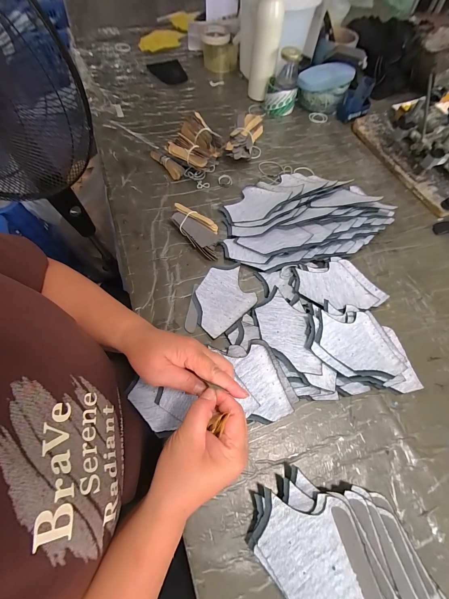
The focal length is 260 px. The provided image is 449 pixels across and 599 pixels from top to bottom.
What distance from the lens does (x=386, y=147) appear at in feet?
2.06

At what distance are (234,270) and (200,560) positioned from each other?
396 millimetres

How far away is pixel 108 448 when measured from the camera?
256 millimetres

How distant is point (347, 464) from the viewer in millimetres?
345

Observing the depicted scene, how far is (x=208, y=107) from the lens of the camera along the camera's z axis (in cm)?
70.6

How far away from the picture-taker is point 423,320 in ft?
1.45

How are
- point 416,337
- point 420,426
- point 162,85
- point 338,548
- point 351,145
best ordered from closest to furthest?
point 338,548, point 420,426, point 416,337, point 351,145, point 162,85

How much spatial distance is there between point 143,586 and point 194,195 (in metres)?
0.58

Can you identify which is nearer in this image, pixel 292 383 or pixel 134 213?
pixel 292 383

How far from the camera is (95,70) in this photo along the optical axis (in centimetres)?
76.0

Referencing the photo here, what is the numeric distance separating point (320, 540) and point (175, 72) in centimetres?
107.7

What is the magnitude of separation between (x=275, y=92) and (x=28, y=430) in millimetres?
821

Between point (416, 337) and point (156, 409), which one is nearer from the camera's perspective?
point (156, 409)

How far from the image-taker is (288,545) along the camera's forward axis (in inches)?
11.23

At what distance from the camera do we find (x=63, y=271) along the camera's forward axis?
14.45 inches

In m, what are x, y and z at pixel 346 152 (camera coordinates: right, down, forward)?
(0.306, -0.367, 0.651)

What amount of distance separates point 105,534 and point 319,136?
2.786 ft

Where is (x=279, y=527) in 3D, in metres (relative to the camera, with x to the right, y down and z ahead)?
(0.062, 0.257, 0.293)

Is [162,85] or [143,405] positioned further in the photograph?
[162,85]

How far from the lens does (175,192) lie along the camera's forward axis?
55.8cm

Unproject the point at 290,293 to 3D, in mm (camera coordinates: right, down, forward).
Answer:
(118, -11, 462)

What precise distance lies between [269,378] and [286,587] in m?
0.21

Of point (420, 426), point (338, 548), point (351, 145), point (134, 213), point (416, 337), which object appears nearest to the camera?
point (338, 548)
